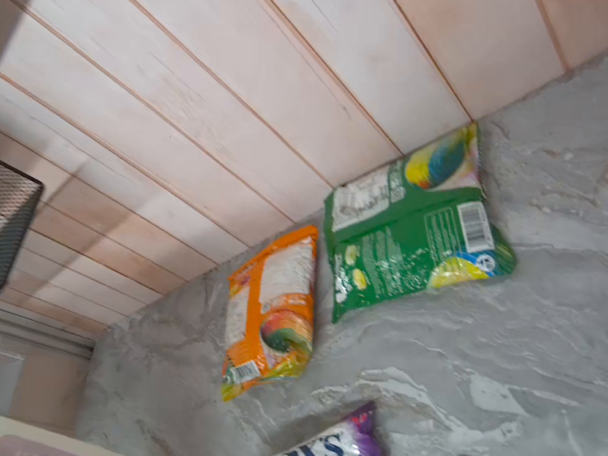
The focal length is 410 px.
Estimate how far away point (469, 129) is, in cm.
36.5
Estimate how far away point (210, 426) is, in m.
0.48
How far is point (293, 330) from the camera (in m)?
0.40
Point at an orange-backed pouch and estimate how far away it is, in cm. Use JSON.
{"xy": [269, 305], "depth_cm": 43.1}
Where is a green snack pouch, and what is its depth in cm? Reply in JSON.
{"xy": [412, 236], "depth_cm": 34.5}
